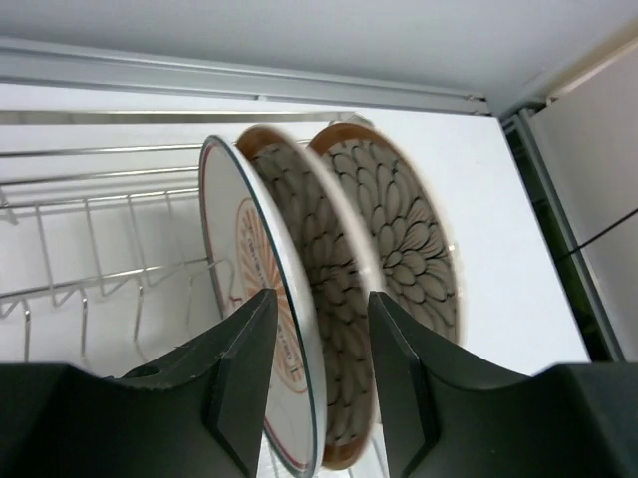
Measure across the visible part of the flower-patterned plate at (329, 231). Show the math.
Physical span ≈ 13.7 cm
Edges: (290, 139), (369, 432)
Span in the image = √((369 − 290)² + (432 − 139)²) = 303 px
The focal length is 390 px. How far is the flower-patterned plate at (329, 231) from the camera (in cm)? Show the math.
Depth = focal length × physical span ÷ span in the image = 390 × 13.7 ÷ 303 = 17.6 cm
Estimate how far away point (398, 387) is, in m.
0.087
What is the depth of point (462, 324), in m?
0.181
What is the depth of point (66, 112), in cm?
33.3
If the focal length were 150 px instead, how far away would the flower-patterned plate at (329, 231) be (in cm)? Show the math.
Depth = focal length × physical span ÷ span in the image = 150 × 13.7 ÷ 303 = 6.8 cm
